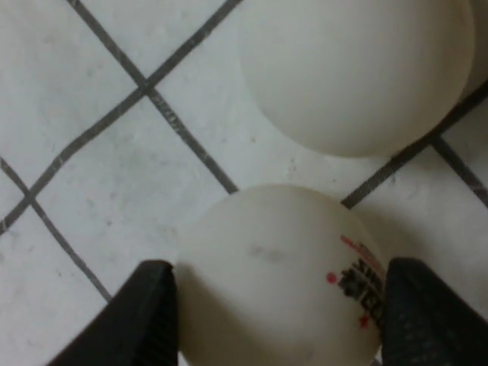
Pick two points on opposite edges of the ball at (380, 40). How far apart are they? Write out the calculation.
Physical size ≈ 3.9 cm
Edges: (239, 40), (473, 40)
Size in pixels = 473 - 239 = 234 px
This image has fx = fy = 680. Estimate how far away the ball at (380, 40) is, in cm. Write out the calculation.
Distance = focal length * physical size / size in pixels = 680 * 3.9 / 234 = 11.3 cm
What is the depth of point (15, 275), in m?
0.165
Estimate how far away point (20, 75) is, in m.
0.163
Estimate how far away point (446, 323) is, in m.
0.091
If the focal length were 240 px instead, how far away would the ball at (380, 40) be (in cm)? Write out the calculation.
Distance = focal length * physical size / size in pixels = 240 * 3.9 / 234 = 4.0 cm
